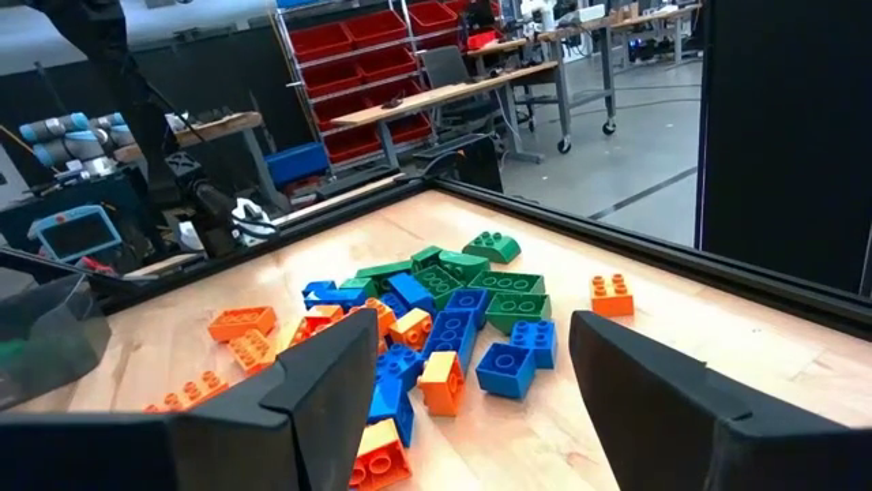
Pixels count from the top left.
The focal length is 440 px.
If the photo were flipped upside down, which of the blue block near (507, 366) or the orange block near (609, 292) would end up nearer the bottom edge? The orange block
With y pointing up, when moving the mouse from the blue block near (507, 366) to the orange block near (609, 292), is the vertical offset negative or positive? Positive
